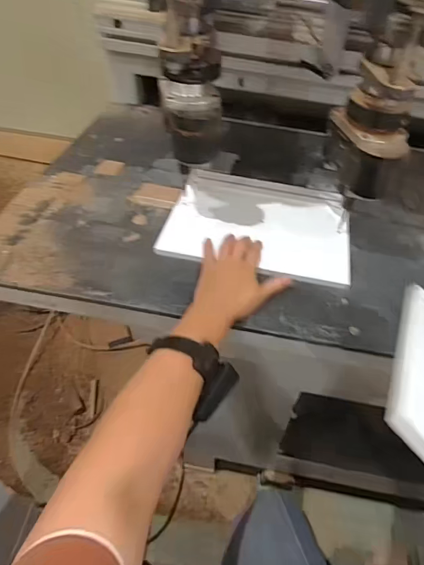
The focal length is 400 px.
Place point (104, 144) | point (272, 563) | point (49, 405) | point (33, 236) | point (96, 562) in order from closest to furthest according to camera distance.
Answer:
point (96, 562) → point (272, 563) → point (33, 236) → point (104, 144) → point (49, 405)

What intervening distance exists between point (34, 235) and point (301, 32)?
1.998 feet

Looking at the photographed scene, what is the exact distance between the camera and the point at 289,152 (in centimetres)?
77.6

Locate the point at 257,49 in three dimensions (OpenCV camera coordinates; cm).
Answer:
(8.7, -44.5, 70.0)

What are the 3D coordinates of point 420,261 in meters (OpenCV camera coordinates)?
(0.338, -0.040, 0.616)

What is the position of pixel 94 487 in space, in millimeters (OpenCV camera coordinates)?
(-88, 153, 352)

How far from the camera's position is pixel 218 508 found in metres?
1.125

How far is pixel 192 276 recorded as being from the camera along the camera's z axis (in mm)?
592

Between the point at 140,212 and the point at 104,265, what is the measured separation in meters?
0.126

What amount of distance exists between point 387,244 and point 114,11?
67.9cm

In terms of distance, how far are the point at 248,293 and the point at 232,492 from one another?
2.603 ft

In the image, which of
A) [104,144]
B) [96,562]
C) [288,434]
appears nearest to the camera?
[96,562]

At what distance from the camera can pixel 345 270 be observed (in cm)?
58.3

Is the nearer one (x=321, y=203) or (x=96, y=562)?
(x=96, y=562)

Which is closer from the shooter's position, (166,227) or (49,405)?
(166,227)

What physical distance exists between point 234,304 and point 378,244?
0.930ft

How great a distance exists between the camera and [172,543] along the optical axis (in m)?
1.095

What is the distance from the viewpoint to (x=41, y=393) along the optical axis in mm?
1293

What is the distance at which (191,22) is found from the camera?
0.475 metres

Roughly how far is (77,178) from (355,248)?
49.5cm

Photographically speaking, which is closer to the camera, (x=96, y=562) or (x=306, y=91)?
(x=96, y=562)

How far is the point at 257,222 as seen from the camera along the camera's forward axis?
65.2 cm

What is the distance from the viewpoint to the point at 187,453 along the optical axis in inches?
45.73
